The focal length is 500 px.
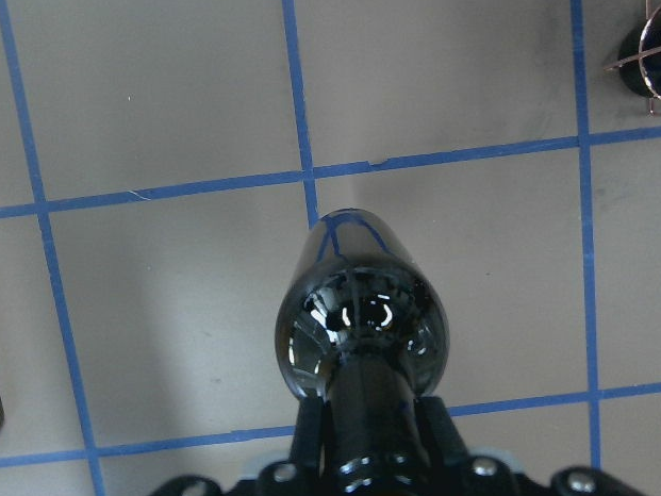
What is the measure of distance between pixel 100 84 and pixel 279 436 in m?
0.361

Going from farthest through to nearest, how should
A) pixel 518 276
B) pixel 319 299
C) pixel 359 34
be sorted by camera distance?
pixel 518 276, pixel 359 34, pixel 319 299

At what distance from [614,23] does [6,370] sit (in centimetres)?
63.5

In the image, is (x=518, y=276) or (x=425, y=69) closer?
(x=425, y=69)

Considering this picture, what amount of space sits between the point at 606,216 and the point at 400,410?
0.393 m

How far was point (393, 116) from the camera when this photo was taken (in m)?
0.433

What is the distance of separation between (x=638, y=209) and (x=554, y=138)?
0.102 metres

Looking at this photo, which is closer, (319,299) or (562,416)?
(319,299)

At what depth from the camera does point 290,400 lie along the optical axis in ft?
1.553

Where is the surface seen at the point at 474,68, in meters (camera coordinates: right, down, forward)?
(0.124, -0.155, 0.426)

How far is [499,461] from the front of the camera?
0.114 meters

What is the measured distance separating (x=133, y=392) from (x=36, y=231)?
0.569ft

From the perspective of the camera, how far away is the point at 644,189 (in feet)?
1.449

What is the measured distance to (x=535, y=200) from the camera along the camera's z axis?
44.4 cm

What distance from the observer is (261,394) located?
0.472 m

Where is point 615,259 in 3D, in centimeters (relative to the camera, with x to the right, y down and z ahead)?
(26.1, 1.0, 45.1)

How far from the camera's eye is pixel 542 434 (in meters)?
0.478

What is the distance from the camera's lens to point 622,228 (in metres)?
0.447

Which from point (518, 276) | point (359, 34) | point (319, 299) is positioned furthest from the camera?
point (518, 276)

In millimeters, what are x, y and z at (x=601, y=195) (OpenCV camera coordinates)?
(244, -47, 443)

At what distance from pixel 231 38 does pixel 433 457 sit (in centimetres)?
39.1

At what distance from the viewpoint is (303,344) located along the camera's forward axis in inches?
7.50

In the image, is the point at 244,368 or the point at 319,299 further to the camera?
the point at 244,368
